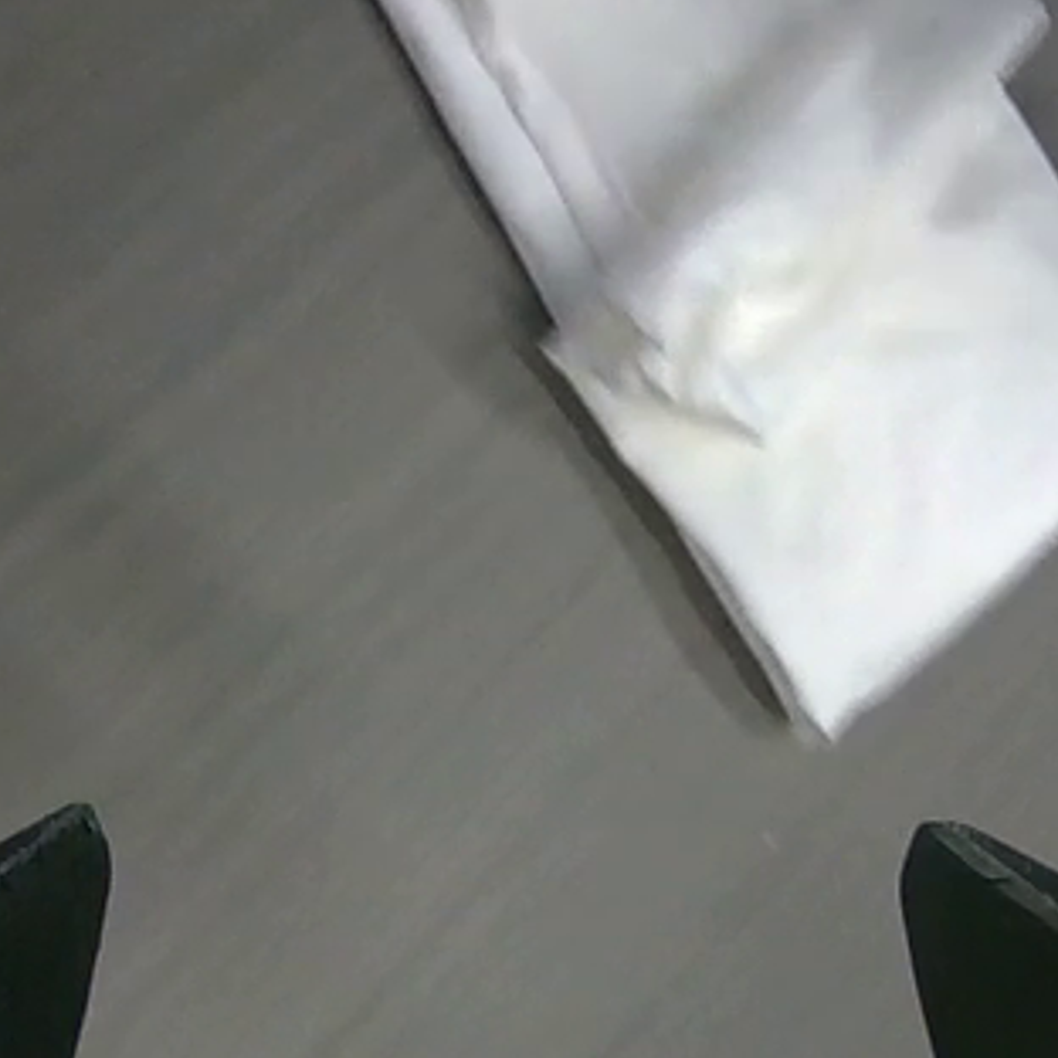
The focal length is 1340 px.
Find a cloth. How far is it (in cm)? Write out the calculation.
Pixel: (849, 327)
Edges: (550, 304), (1003, 79)
Apparent span = √((1003 - 550)² + (304 - 79)²) = 506 px
Physical span ≈ 13.3 cm
Depth = focal length · physical span / apparent span = 1340 · 13.3 / 506 = 35.2 cm
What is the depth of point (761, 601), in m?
0.358
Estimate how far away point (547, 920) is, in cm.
37.6
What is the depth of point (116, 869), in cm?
33.7
